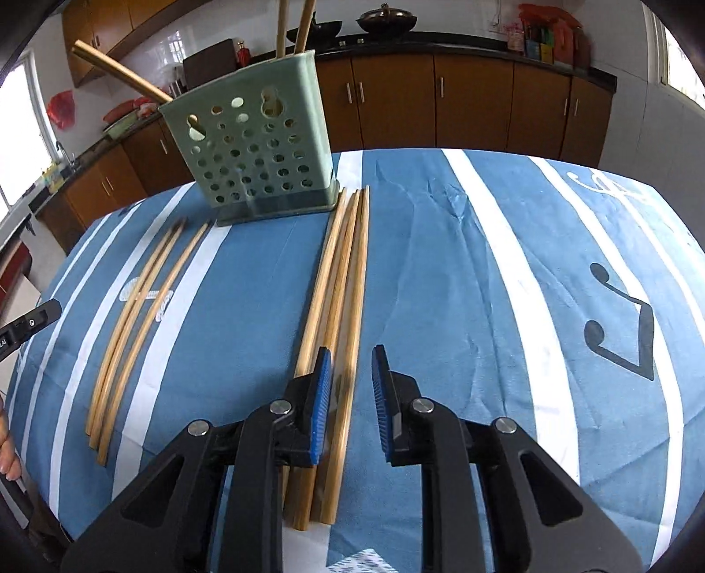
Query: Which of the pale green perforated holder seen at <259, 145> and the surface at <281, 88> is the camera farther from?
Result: the pale green perforated holder seen at <259, 145>
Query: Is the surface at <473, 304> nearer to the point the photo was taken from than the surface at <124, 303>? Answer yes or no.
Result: yes
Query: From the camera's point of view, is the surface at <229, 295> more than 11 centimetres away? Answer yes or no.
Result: yes
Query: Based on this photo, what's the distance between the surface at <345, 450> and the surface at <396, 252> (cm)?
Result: 13.8 centimetres
